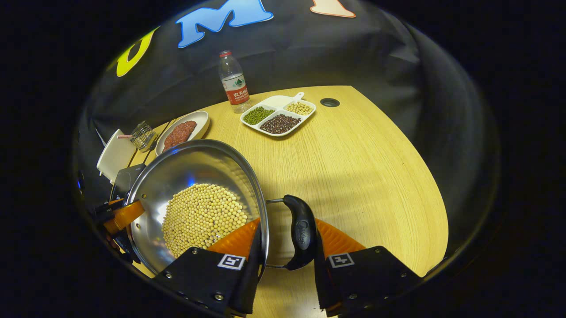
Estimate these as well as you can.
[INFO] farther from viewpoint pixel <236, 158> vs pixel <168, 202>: Pixel <168, 202>.
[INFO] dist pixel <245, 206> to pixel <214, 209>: 53 mm.
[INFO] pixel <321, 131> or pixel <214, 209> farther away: Pixel <321, 131>.
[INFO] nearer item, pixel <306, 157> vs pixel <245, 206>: Pixel <245, 206>.
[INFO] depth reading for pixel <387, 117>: 288 mm.
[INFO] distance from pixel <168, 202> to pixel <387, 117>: 559 mm.
